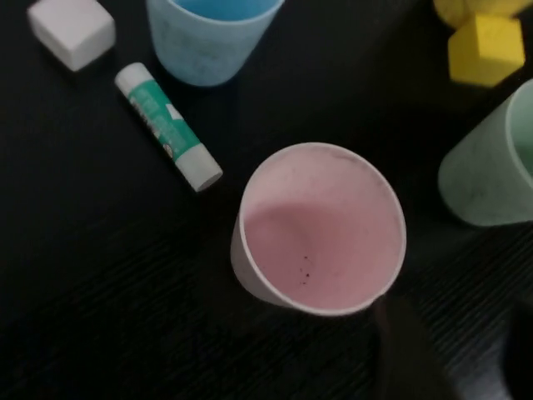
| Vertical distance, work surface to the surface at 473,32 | 0.03 metres |
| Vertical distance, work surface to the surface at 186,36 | 0.07 metres |
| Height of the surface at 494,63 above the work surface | 0.03 metres |
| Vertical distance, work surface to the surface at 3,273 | 0.00 metres |
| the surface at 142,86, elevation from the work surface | 0.02 metres |
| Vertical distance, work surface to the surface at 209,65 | 0.04 metres |
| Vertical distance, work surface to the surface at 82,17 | 0.03 metres |
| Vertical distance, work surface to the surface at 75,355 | 0.00 metres |
